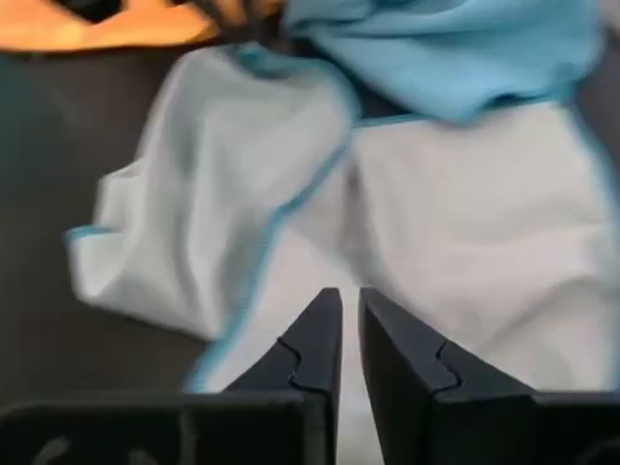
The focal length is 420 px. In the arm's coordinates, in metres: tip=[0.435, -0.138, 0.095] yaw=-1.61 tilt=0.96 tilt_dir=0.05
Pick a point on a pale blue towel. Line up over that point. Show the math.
Pale blue towel: pixel (447, 53)
Spot straight below the gripper: (363, 400)
Error right in the image ~ 0.073 m
Error up in the image ~ 0.210 m
Image right, in the arm's axes = (cos(yaw), sin(yaw)) = (cos(-1.61), sin(-1.61)) = (-0.039, -0.999)
Image up, in the arm's axes = (-sin(yaw), cos(yaw)) = (0.999, -0.039)
Move = error right * image right + error up * image up = 0.073 * (-0.039, -0.999) + 0.210 * (0.999, -0.039) = (0.207, -0.081) m
Target = tip + move = (0.435, -0.138) + (0.207, -0.081) = (0.642, -0.219) m
Length of the move = sqrt(0.207**2 + (-0.081)**2) = 0.222 m
Already lined up (within 0.02 m)? 0.222 >= 0.02, so no
